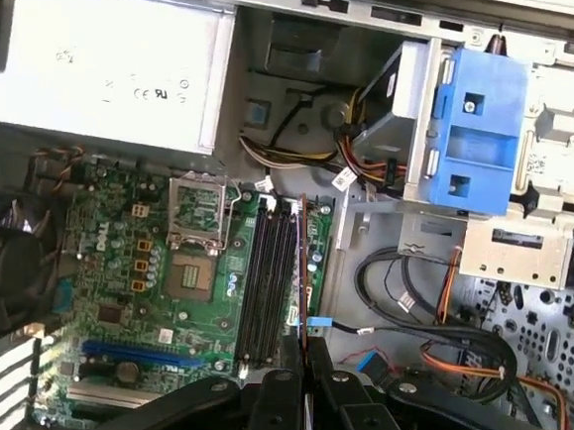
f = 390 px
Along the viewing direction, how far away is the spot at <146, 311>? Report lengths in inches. 14 inches
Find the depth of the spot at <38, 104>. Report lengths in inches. 8 inches
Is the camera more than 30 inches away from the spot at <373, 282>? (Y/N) N
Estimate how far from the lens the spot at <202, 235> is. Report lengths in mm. 345 millimetres
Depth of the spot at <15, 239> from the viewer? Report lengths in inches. 9 inches
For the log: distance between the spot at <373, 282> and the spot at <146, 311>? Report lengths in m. 0.21 metres
